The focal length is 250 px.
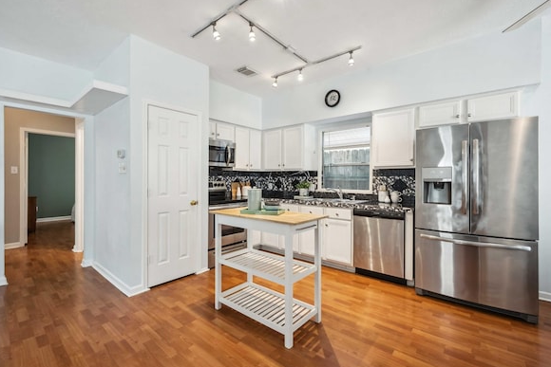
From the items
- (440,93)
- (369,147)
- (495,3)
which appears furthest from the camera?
(369,147)

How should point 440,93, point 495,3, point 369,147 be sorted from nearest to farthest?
point 495,3 → point 440,93 → point 369,147

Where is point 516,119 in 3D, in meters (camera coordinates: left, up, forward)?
(-2.25, 0.59, 2.34)

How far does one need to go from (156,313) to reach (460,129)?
3550mm

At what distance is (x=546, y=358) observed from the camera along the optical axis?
1826 millimetres

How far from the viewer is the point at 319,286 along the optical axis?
7.43 ft

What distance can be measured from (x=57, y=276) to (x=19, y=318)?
1.11 m

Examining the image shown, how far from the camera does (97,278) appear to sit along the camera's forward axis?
333 centimetres

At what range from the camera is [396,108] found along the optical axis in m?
3.36

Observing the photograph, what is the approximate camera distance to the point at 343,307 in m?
2.56

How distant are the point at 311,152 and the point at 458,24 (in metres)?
2.52

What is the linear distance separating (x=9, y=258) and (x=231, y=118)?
410 centimetres

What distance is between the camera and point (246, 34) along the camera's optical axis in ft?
9.08

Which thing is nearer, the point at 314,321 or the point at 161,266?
the point at 314,321

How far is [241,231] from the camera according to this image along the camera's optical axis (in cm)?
405

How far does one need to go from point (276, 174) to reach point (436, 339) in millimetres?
3551

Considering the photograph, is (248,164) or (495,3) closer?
(495,3)

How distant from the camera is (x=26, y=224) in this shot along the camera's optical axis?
469 cm

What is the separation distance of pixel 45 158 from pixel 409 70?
9025 mm

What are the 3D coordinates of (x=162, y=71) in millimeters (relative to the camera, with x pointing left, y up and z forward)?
(1355, 1356, 3085)

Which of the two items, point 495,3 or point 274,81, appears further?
point 274,81

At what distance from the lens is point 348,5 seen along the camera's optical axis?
90.0 inches

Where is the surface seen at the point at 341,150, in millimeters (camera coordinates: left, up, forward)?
(-1137, 570, 4337)
